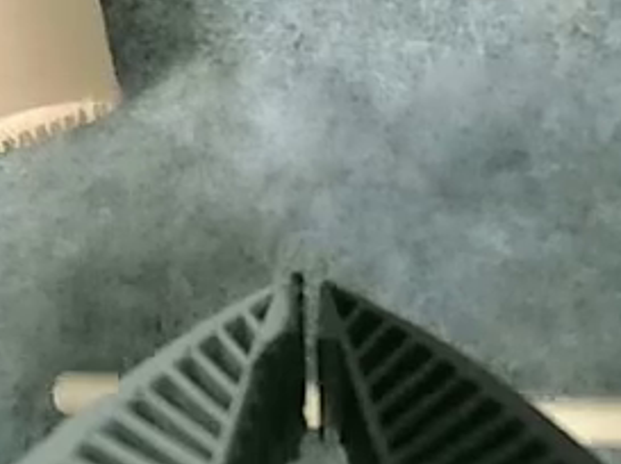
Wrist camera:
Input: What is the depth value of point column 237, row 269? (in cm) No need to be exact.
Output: 16 cm
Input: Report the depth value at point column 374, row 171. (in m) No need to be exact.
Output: 0.15 m
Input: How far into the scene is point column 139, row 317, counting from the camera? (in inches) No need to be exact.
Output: 6 in
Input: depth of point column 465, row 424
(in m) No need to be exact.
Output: 0.10 m
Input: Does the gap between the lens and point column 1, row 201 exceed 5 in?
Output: Yep
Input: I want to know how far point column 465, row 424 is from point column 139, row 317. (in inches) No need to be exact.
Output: 3 in
